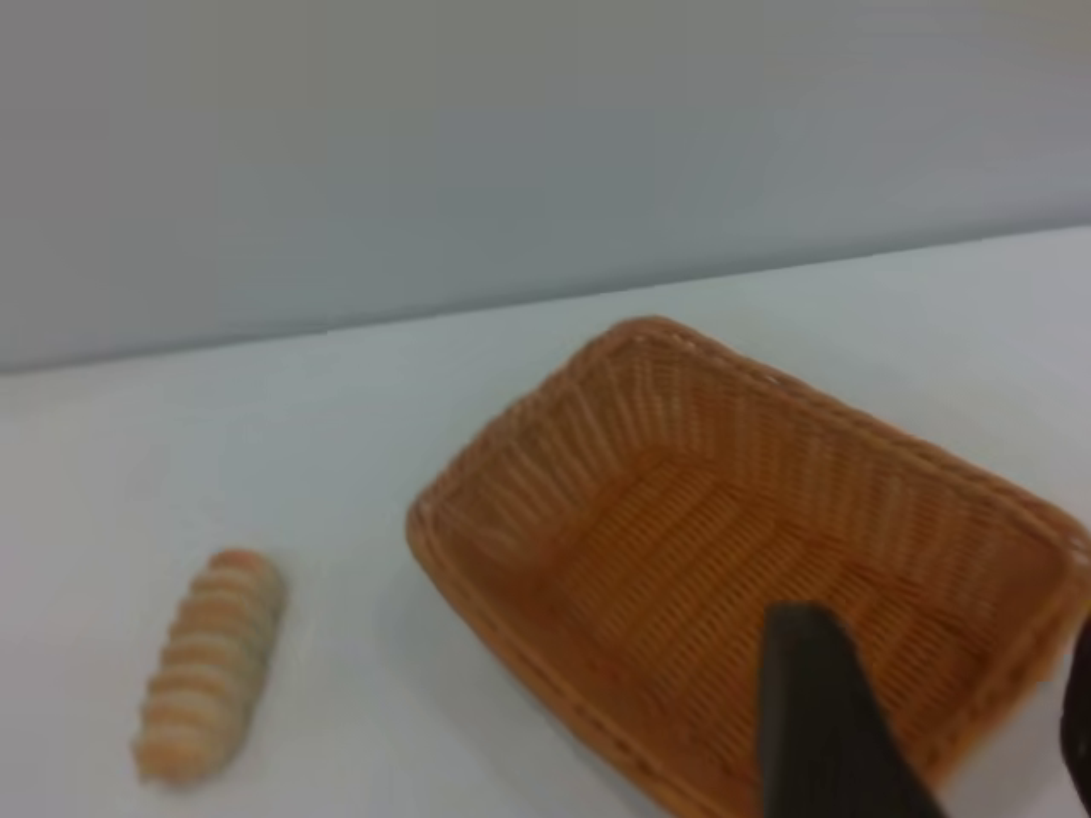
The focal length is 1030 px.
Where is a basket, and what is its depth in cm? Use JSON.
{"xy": [675, 486], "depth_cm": 59.8}
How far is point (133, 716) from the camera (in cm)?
62.9
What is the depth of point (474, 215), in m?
0.703
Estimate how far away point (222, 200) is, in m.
0.700
